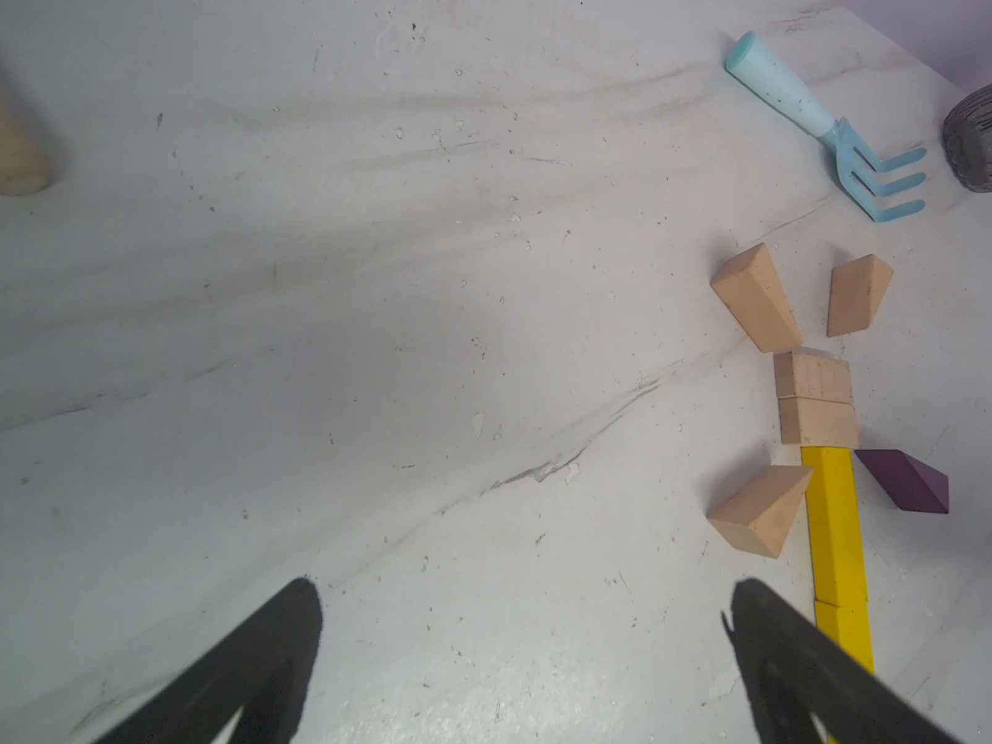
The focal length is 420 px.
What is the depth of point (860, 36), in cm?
41.9
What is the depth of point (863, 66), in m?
0.412
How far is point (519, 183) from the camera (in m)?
0.236
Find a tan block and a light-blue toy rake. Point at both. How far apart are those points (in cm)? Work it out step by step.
Tan block: pixel (748, 287), depth ~ 26.3 cm
Light-blue toy rake: pixel (761, 70), depth ~ 31.6 cm
Offset in the image plane ~ 16.7 cm
Depth offset = 31.6 - 26.3 = 5.3 cm
Distance = sqrt(offset in the image plane**2 + depth offset**2) = sqrt(16.7**2 + 5.3**2) = 17.5 cm
